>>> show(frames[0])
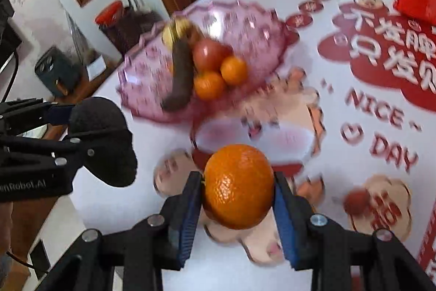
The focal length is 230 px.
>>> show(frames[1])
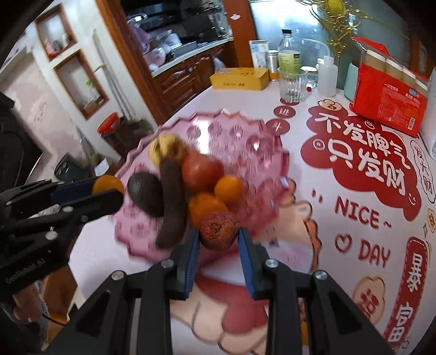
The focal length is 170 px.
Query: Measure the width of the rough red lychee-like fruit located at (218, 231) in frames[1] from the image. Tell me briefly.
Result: 0.03 metres, roughly.
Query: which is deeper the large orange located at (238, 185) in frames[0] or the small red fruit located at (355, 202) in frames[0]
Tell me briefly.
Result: the small red fruit
